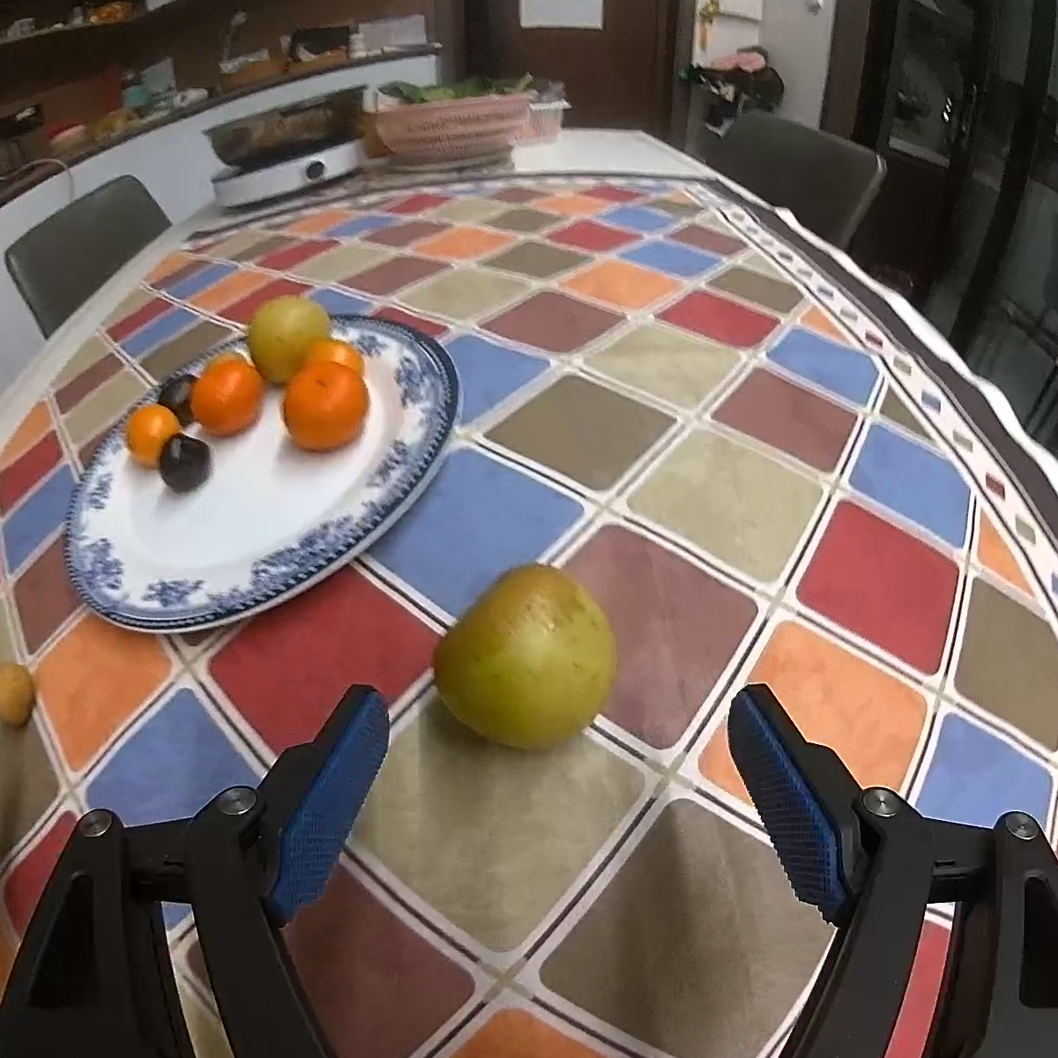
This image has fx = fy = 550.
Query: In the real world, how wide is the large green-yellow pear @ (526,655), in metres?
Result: about 0.047 metres
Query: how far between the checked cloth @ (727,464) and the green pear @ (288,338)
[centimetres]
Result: about 22.2 centimetres
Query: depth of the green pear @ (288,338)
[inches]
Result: about 9.4 inches
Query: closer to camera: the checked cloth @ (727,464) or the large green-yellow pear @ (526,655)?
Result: the large green-yellow pear
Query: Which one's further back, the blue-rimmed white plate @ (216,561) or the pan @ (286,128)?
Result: the pan
